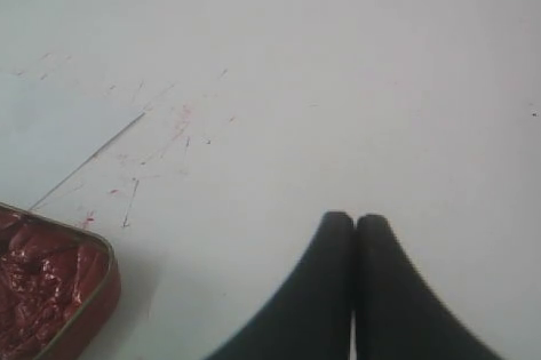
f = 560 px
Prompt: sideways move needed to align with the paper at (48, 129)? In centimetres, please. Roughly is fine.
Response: 22 cm left

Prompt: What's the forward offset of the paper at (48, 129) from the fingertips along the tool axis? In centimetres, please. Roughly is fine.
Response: 28 cm

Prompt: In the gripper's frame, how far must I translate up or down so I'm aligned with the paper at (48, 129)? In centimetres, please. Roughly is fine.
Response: 9 cm down

